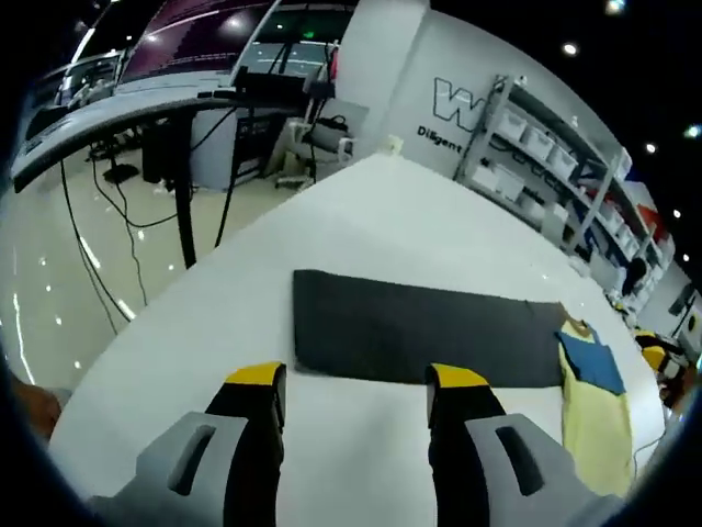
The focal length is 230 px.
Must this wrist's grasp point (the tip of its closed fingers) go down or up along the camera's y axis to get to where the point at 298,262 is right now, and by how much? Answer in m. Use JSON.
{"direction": "up", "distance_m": 0.050}

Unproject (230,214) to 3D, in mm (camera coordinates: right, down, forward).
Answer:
(-921, -352, 1523)

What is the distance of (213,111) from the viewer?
1307 mm

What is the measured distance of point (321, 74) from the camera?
174.8 cm

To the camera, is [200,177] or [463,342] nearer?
[463,342]

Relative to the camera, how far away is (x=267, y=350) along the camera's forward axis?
13.3 centimetres

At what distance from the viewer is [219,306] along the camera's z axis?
145 millimetres

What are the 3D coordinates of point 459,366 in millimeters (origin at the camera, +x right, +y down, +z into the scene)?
(86, 86, 166)

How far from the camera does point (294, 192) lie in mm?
2089

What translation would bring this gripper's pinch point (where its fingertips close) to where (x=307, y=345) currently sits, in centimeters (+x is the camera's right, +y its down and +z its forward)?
(-2.9, 0.4, 2.1)

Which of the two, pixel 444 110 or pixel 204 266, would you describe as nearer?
pixel 204 266

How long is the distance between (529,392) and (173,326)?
31.1 centimetres

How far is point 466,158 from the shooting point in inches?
85.31

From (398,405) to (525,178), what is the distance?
2988mm

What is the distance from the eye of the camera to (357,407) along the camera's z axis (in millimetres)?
121

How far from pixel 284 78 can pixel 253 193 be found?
72.54 inches

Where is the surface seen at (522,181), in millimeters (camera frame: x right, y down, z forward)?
(1711, -823, 1822)

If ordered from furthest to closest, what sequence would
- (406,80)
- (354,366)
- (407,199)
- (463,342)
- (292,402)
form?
(406,80) > (407,199) > (463,342) > (354,366) > (292,402)

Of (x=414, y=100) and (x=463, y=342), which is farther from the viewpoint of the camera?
(x=414, y=100)

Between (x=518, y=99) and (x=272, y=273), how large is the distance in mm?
2729

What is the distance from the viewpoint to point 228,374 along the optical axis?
0.364 feet

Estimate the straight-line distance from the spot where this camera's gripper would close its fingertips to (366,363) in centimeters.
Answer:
3.2

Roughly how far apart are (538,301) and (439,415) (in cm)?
37.8

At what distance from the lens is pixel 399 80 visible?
1.917m

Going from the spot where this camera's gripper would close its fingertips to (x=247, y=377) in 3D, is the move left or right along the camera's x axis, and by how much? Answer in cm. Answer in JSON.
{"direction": "left", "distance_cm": 4.4}

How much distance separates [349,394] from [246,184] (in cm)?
224.4

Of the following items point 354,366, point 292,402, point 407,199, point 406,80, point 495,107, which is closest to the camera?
point 292,402
